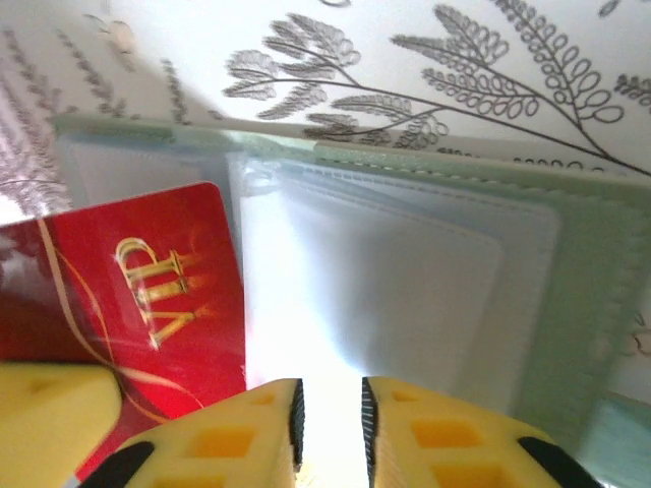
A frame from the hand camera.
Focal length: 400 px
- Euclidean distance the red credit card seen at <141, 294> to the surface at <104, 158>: 6.0cm
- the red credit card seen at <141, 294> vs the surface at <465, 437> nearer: the surface at <465, 437>
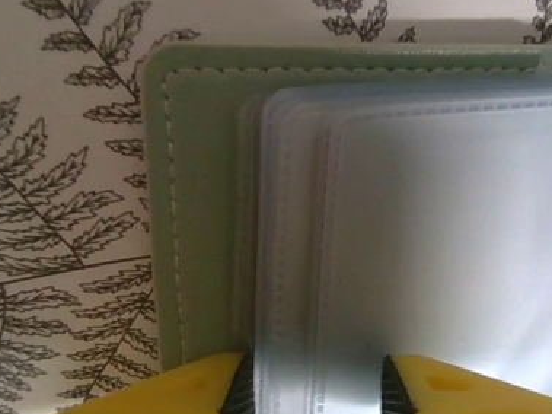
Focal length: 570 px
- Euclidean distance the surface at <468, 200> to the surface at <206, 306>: 4.5cm
